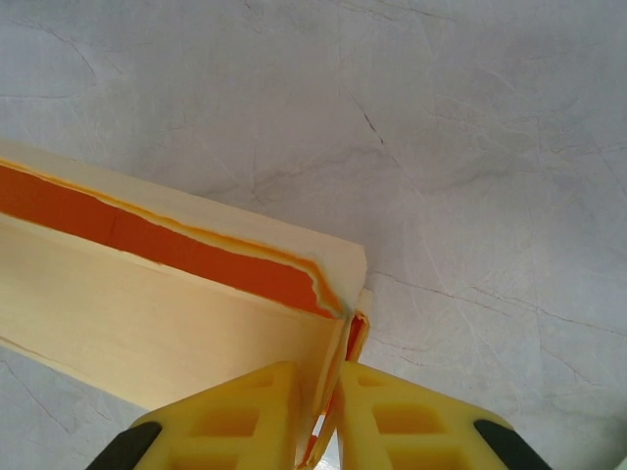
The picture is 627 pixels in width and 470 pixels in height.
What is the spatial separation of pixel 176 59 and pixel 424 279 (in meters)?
0.177

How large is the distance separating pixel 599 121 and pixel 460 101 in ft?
0.198

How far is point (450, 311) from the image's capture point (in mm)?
184

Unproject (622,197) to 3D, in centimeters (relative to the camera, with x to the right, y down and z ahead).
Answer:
(13.9, -1.7, 16.9)

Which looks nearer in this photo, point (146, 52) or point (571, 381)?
point (571, 381)

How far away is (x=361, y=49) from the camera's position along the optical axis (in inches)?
7.52

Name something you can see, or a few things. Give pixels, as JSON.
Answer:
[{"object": "box", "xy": [148, 305]}]

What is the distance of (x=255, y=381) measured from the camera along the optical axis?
0.261 ft

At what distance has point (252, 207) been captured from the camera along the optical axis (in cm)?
20.1

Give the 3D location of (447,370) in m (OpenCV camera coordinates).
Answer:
(0.067, 0.065, 0.184)

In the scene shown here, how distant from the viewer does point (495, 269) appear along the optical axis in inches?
7.08

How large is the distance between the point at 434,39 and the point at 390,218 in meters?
0.089

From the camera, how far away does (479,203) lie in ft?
0.594

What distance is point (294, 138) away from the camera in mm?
198

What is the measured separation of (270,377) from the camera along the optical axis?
0.266ft

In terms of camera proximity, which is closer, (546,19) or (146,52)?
(546,19)

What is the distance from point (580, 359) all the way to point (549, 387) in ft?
0.061
